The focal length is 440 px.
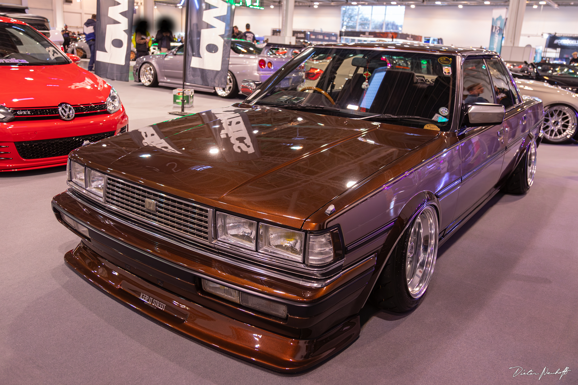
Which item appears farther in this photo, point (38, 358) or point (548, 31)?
point (548, 31)

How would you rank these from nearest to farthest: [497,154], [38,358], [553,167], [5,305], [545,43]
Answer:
1. [38,358]
2. [5,305]
3. [497,154]
4. [553,167]
5. [545,43]

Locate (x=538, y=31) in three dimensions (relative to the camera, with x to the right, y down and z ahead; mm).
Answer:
(15409, -9943, 26844)

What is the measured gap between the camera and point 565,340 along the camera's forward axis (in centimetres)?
212

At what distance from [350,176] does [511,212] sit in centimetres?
273

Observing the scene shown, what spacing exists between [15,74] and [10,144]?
818 millimetres

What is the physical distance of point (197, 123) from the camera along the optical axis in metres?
2.46

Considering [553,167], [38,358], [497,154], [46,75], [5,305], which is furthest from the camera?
[553,167]

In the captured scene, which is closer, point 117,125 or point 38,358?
point 38,358

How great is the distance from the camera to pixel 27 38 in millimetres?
4828

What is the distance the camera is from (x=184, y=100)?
24.6 ft

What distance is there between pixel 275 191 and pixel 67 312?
127cm

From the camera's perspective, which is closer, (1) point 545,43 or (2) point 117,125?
(2) point 117,125

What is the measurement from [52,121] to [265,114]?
2.26 metres

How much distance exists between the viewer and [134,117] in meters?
6.68

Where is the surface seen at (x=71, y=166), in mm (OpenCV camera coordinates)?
(-1085, -131, 2170)

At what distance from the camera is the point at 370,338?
2029 millimetres

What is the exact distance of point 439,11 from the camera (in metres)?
28.9

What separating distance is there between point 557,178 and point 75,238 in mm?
5077

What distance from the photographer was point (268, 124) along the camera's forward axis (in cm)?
244

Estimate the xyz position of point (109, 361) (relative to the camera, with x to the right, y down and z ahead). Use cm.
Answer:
(-74, 70, 180)

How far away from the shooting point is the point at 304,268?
5.01ft

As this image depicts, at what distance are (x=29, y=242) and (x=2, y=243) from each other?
0.51 ft
